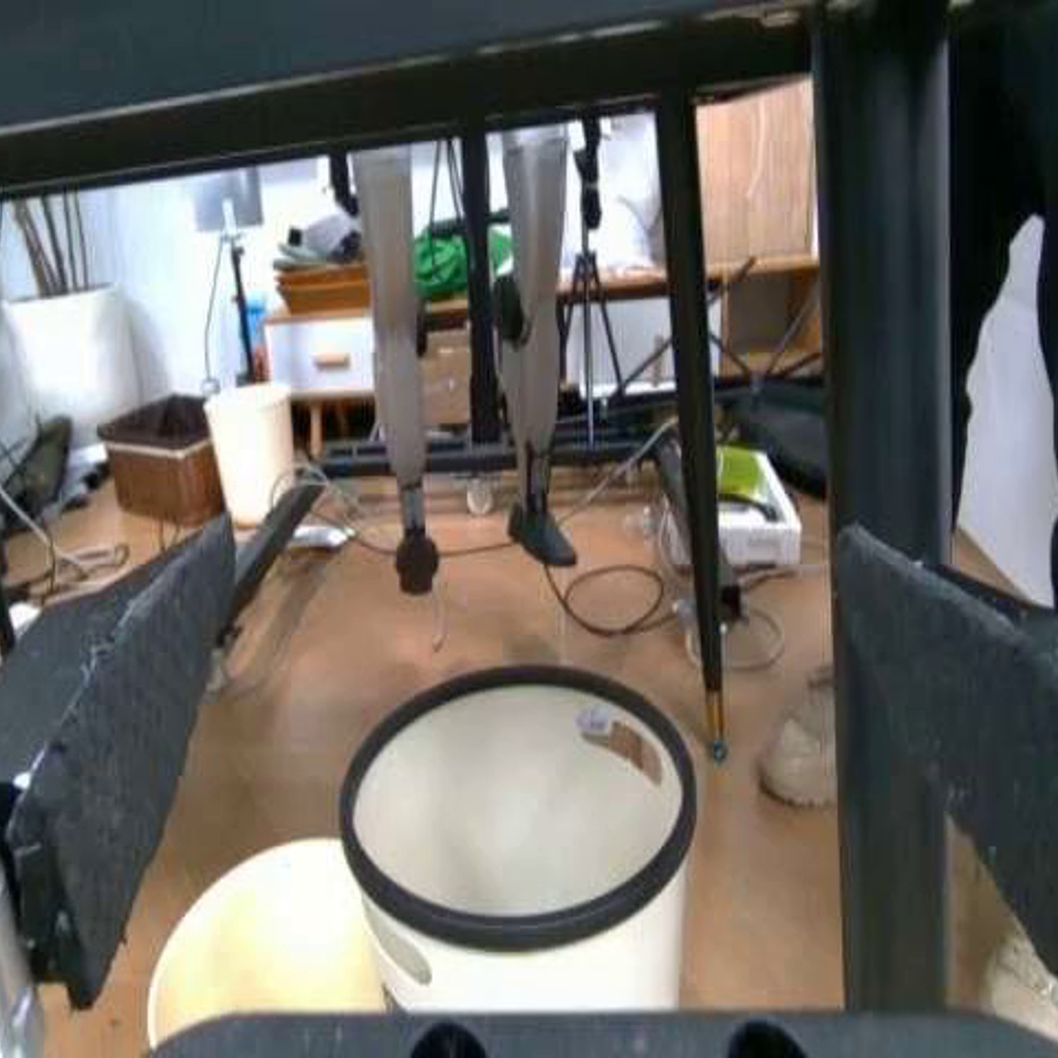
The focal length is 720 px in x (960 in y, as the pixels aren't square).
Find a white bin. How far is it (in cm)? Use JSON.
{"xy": [519, 810], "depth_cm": 58.7}
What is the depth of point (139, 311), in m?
2.865
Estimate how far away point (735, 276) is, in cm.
213.7
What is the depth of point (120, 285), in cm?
284.9
